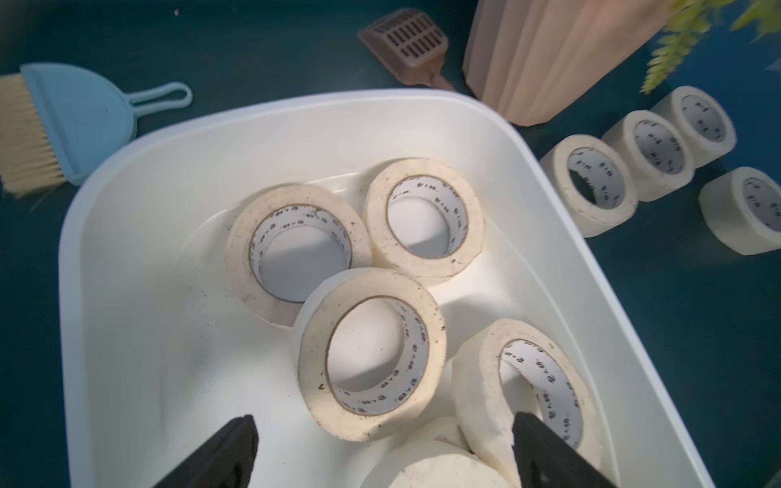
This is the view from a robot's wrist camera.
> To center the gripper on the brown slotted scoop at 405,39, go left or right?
right
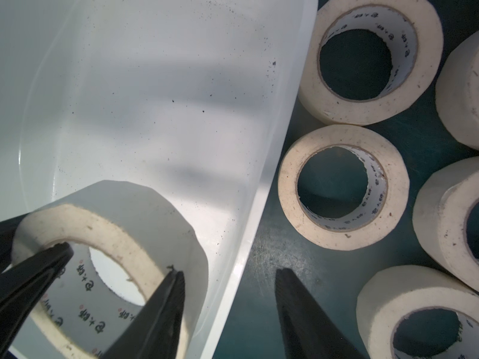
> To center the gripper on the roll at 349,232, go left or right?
right
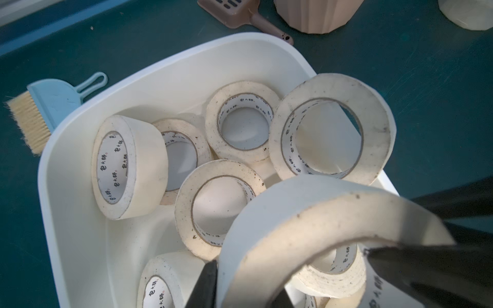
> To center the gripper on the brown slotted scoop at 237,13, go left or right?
left
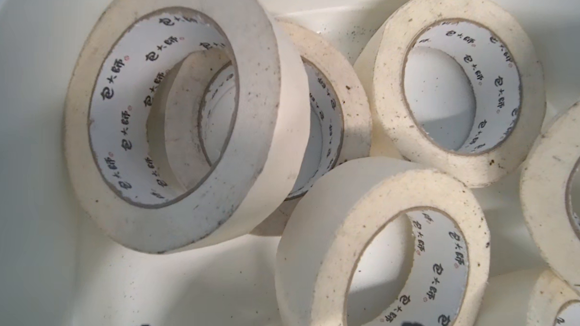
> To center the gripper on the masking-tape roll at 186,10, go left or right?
left
